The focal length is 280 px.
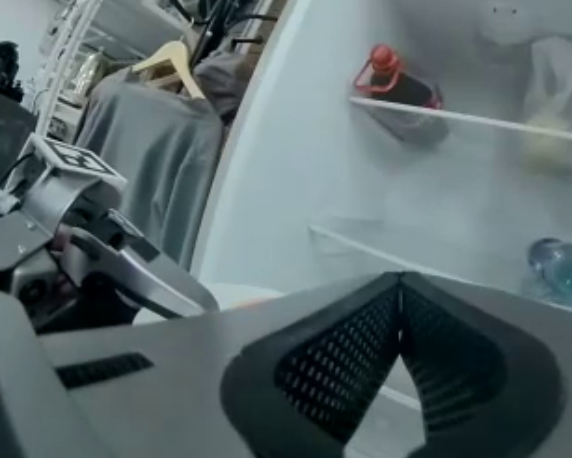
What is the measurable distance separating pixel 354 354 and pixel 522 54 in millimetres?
538

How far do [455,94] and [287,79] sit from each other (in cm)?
41.4

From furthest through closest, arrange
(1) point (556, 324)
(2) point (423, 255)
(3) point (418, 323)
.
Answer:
(2) point (423, 255) > (3) point (418, 323) > (1) point (556, 324)

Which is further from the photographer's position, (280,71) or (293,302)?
(280,71)

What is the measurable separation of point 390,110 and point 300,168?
0.542ft

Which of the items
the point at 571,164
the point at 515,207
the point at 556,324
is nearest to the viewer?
the point at 556,324

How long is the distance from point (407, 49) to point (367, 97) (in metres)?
0.177

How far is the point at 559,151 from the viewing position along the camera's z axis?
0.266 metres

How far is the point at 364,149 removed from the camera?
46.4 cm

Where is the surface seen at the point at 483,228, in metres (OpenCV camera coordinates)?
(0.388, 0.020, 0.483)

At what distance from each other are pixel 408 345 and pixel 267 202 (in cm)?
26.4

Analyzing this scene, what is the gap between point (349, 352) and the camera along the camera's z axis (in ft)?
0.296

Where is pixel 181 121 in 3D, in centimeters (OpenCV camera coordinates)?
(-22.3, -20.2, 57.5)

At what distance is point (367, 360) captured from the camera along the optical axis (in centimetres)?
9.9

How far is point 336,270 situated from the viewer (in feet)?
1.752

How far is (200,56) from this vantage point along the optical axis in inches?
24.71

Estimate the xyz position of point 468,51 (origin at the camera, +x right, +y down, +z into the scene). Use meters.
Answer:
(0.322, -0.324, 0.371)

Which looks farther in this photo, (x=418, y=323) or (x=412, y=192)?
(x=412, y=192)

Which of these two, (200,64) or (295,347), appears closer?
(295,347)

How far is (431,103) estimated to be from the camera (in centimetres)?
35.4

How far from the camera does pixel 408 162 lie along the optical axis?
0.582 metres

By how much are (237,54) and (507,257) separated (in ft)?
2.425

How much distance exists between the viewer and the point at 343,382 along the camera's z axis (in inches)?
3.61
